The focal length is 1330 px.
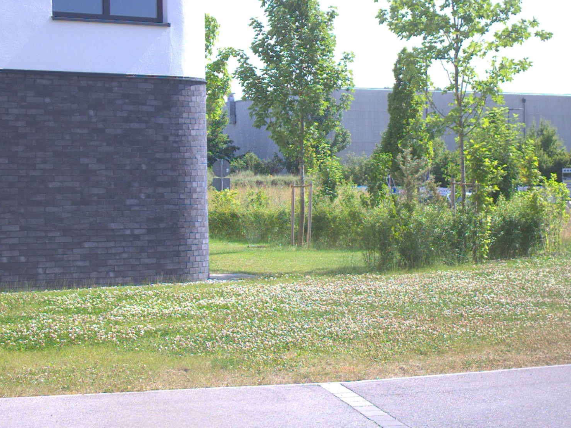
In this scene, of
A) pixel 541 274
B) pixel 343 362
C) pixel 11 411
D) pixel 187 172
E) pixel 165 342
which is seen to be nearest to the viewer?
pixel 11 411

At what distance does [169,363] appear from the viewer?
10407mm

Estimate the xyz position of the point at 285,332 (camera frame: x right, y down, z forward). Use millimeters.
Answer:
(-5, 1053, 11928)

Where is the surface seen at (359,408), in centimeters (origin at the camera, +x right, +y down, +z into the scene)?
(49, 128, 879)

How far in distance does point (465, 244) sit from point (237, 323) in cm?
830

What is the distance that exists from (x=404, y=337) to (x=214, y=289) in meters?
5.92

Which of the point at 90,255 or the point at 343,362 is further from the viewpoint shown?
the point at 90,255

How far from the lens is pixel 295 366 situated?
33.6 ft

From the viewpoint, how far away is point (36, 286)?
17.3 meters

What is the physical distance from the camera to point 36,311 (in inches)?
567

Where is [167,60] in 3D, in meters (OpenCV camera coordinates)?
(-1.63, -2.11, 18.40)

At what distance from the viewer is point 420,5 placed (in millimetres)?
21885

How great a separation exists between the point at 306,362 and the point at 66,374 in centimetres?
188

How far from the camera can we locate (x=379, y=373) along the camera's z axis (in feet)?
33.4

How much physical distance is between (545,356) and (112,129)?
28.7 ft

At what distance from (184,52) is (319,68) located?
9.43 metres

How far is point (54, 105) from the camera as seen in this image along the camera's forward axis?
17.5m

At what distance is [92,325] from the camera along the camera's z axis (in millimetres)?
13055

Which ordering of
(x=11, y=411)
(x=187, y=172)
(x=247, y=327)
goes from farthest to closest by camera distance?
(x=187, y=172) > (x=247, y=327) > (x=11, y=411)

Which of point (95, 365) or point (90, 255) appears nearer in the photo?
point (95, 365)

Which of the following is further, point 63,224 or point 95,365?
point 63,224

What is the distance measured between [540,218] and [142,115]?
700cm

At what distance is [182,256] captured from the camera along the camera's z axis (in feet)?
61.0
